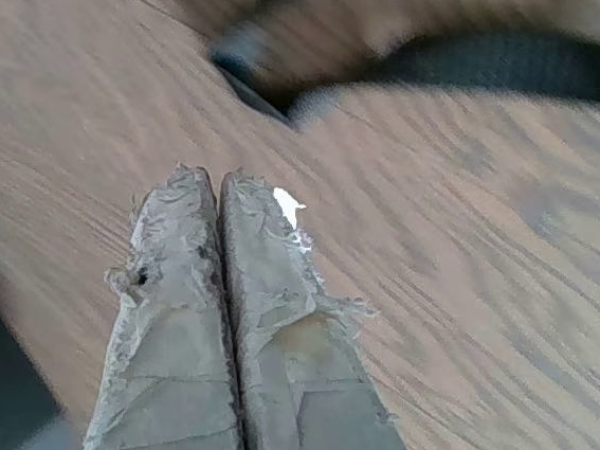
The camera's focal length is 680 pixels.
Prompt: For the point at (449, 287) and the point at (54, 226), whose distance to the camera is larger?
Response: The point at (54, 226)

Prompt: Tell me the distance between the point at (567, 428) and the point at (449, 287). Give it in centimeters. Say it as you would aloud.
Response: Nine centimetres

Prompt: which is nearer, the point at (20, 37) or the point at (483, 128)
Response: The point at (483, 128)

Prompt: How far from the camera would you say the point at (567, 428) is in centimeters? Say it as you would aloud.
Response: Thirty-six centimetres

